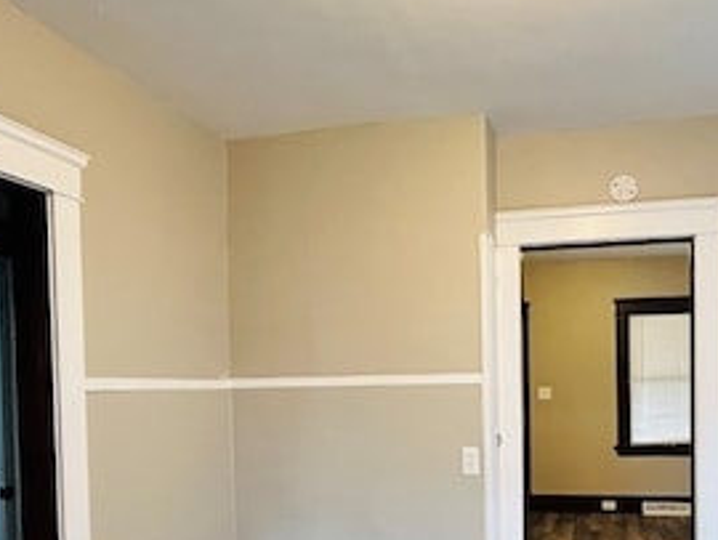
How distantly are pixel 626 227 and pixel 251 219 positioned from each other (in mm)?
1782

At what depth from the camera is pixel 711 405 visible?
9.97ft

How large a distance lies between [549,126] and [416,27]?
115cm

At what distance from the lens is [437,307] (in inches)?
127

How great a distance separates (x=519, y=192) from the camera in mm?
3545

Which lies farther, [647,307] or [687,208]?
[647,307]

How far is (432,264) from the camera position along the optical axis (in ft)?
10.7

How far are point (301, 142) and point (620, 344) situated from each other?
4456mm

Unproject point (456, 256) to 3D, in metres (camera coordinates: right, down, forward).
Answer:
(0.45, -0.04, 3.22)

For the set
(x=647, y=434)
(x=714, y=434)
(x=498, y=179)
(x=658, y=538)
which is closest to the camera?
(x=714, y=434)

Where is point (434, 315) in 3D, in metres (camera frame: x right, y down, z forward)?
(0.36, 0.22, 3.22)

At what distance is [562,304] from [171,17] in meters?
5.28

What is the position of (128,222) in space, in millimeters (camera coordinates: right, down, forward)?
(-839, -146, 2960)

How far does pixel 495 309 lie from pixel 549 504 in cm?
427

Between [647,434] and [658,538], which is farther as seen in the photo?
[647,434]

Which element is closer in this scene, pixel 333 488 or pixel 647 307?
pixel 333 488

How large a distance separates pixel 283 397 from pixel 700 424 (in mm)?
1977

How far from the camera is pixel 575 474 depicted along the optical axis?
674cm

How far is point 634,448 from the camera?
661 centimetres

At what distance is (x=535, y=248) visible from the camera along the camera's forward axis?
3535mm

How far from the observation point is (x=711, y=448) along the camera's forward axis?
3000 millimetres

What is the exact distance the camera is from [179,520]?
3.01 m

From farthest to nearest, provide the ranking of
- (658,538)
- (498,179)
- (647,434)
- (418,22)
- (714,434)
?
(647,434), (658,538), (498,179), (714,434), (418,22)
